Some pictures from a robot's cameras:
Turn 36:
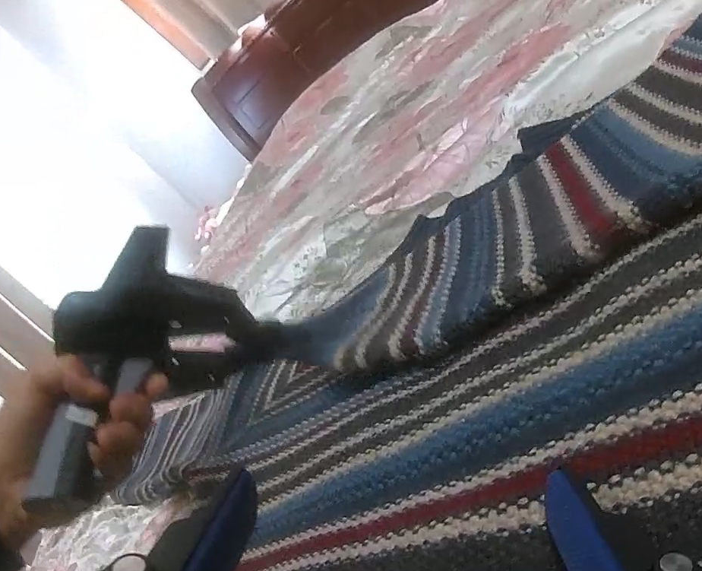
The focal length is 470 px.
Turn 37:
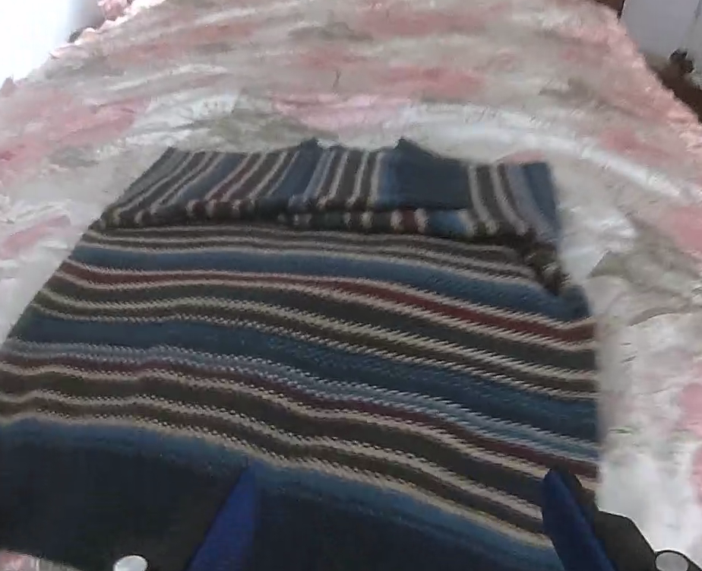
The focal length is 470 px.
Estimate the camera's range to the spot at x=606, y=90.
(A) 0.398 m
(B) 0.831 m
B
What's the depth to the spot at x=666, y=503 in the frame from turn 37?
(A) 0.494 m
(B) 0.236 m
B
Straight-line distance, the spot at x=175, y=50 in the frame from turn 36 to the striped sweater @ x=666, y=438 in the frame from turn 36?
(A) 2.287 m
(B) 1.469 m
A
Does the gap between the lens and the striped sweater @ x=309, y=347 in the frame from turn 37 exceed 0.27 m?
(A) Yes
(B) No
A
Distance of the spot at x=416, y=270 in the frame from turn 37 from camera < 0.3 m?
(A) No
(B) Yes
A
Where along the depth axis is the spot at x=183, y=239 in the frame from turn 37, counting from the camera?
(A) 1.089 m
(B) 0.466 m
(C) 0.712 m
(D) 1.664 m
B
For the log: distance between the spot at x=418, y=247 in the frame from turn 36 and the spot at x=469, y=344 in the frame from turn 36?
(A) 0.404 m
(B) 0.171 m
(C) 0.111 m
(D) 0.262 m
B
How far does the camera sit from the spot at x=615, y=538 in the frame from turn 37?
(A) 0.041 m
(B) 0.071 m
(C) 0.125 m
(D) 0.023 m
B
